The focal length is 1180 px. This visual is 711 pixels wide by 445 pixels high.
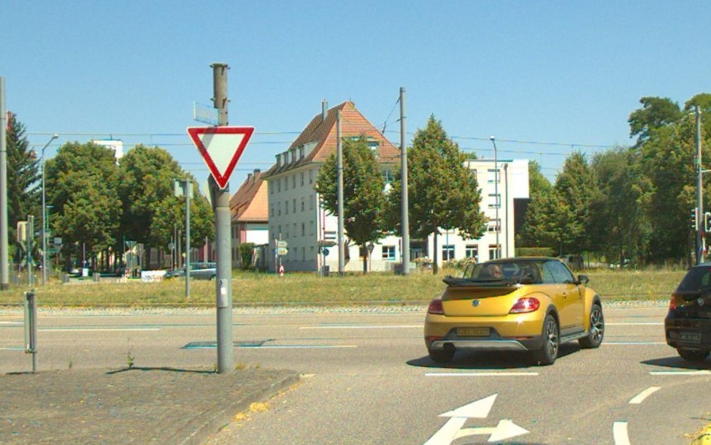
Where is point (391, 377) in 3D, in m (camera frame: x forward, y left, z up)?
(14.93, -0.46, -1.87)

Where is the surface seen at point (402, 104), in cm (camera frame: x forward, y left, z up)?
(5518, -221, 524)

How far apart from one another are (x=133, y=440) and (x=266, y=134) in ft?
20.6

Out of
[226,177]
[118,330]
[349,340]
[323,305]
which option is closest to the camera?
[226,177]

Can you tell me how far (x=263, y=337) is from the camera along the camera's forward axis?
70.6 feet

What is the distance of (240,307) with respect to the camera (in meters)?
29.5

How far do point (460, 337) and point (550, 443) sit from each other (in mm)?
6349

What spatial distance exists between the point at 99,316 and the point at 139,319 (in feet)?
6.87

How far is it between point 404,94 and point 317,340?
35.6 m

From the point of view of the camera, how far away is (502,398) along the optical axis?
12.5 metres

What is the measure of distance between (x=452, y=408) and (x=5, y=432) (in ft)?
14.0

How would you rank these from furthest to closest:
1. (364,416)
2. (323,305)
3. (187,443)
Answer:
(323,305), (364,416), (187,443)

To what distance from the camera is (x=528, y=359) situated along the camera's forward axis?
16668 millimetres

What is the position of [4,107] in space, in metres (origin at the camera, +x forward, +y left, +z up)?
(50.05, 14.70, 4.60)

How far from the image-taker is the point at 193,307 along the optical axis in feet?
98.0

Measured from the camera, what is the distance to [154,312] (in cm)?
2946

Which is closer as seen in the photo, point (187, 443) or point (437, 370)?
point (187, 443)

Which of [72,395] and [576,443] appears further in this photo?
[72,395]

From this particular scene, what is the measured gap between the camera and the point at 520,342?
15542 millimetres

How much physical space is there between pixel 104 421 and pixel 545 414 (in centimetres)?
407

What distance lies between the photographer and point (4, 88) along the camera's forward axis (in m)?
50.1

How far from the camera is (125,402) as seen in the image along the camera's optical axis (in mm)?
11403

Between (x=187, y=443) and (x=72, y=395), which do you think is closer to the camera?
(x=187, y=443)
